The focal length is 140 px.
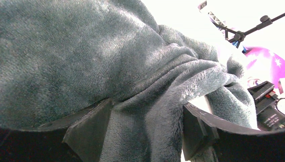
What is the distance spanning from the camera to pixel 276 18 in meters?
0.47

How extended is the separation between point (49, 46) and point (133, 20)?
0.08m

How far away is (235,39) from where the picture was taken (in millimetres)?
558

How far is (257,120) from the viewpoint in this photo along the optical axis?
319 millimetres

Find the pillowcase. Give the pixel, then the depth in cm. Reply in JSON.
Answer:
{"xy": [101, 50], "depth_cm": 12.0}

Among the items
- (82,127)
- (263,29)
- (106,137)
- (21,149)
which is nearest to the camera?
(21,149)

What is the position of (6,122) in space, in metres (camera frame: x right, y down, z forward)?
(-0.085, 0.025, 0.089)

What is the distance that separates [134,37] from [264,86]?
326 millimetres

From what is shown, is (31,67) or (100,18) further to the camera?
(100,18)

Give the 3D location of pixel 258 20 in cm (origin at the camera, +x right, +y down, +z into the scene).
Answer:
(40.7, -21.8, 50.3)

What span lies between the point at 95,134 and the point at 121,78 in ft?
0.17

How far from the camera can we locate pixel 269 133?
0.04m

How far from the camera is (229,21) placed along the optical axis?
1.817ft

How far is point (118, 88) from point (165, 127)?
52 millimetres

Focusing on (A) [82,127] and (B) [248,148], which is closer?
(B) [248,148]

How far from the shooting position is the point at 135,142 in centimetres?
12.3

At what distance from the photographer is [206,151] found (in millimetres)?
74

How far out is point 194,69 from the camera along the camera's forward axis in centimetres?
14.1
